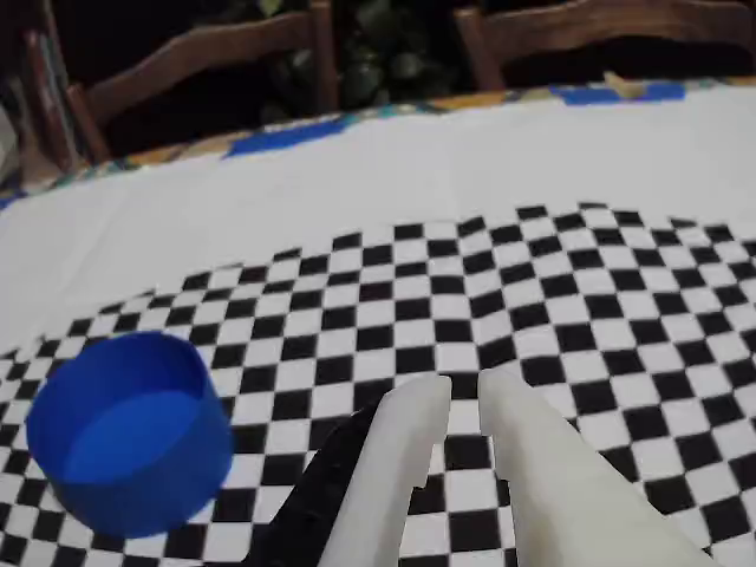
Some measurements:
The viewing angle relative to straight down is 55 deg.
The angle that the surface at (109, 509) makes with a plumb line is 0 deg.
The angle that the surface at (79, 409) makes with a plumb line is 3 deg.
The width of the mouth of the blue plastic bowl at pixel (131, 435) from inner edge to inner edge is 101 millimetres.
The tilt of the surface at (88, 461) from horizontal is 4 deg.
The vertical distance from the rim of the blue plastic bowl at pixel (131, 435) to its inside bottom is 41 millimetres.
